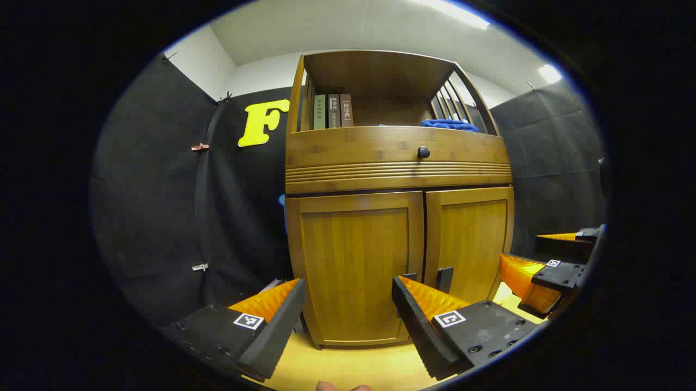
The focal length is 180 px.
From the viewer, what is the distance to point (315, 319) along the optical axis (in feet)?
1.103

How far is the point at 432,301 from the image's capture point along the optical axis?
0.298 feet

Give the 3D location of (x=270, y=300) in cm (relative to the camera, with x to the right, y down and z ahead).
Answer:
(-5.5, 8.4, 9.7)

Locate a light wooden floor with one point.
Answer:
(348,364)

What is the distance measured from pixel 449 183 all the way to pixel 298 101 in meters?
0.444

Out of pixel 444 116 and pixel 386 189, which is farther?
pixel 444 116

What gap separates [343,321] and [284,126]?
0.964m

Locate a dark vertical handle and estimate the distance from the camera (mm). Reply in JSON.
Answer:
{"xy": [445, 279], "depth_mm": 287}

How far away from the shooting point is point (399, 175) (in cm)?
33.5

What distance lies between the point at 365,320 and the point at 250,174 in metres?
0.848

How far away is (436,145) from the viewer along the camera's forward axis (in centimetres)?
33.4

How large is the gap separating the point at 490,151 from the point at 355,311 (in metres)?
0.569

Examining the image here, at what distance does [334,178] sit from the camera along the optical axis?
1.113 feet

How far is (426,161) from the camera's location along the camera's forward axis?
33.4 centimetres

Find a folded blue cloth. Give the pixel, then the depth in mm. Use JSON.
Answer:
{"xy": [450, 124], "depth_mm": 415}

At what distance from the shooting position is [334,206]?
33.6 cm

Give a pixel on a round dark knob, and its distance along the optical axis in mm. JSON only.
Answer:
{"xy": [423, 152], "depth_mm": 313}

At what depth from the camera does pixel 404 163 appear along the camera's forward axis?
33.6 cm

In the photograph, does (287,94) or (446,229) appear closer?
(446,229)

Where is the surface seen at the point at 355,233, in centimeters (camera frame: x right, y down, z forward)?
(1.8, 7.7, 33.8)

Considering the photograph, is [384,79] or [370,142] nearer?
[370,142]
